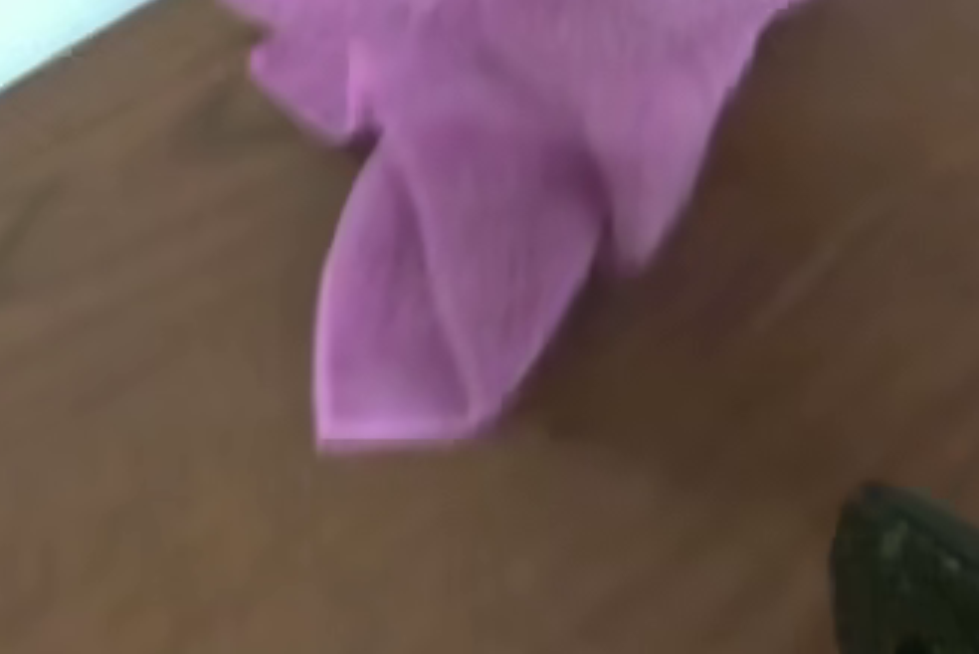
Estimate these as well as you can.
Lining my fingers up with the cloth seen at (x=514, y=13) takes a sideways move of 0.04 m to the right.
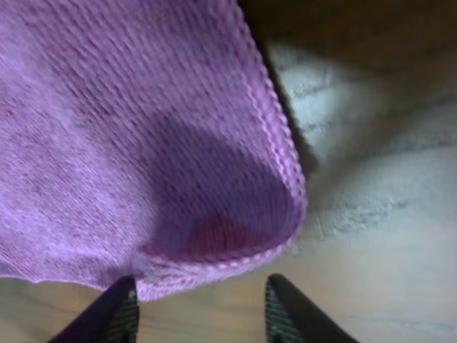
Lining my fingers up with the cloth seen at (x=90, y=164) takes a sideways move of 0.03 m to the left.
